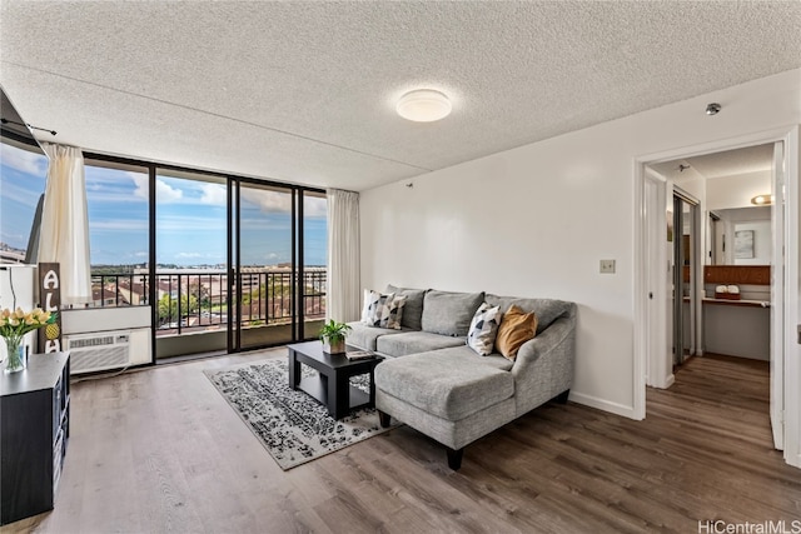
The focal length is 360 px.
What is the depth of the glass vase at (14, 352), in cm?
199.1
